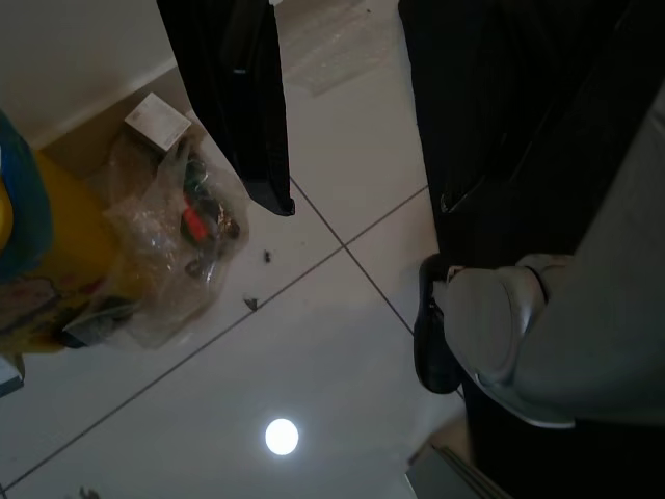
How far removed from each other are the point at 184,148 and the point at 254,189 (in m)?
0.514

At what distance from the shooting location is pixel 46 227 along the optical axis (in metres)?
0.325

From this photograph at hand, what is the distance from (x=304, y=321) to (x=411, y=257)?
0.182 m

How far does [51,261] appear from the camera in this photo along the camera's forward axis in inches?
13.85

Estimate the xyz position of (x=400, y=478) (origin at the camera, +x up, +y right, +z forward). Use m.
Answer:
(-0.290, 0.088, 0.537)

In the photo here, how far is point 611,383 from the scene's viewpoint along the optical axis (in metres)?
0.120

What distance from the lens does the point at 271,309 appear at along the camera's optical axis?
0.571 meters

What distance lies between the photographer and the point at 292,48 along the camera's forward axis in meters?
0.636

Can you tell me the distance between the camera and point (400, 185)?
0.626 m

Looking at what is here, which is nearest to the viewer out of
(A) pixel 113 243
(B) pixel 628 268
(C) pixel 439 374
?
(B) pixel 628 268

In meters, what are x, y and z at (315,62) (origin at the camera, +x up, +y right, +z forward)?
(0.301, -0.028, 0.639)

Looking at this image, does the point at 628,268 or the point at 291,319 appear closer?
the point at 628,268

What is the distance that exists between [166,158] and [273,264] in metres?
0.196

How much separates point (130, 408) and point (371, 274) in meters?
0.366

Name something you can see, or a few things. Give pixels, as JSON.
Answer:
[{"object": "clear plastic bag", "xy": [170, 238]}]

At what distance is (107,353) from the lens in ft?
1.759

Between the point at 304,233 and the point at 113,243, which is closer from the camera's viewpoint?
the point at 113,243

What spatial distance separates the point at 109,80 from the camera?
1.677 ft
